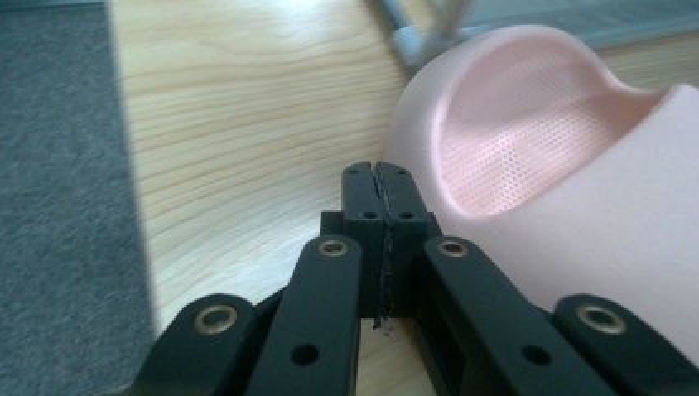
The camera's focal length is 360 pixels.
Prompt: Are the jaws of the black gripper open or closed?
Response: The gripper is closed.

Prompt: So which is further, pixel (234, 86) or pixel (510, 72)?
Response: pixel (234, 86)

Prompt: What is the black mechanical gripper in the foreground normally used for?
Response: It is used for grasping and holding objects.

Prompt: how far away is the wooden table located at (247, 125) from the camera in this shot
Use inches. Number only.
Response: 5.2

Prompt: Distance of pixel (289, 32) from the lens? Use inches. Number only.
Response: 6.1

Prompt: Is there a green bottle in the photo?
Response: No, there is no green bottle in the photo.

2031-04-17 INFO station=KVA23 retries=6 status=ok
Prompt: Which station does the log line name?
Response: KVA23

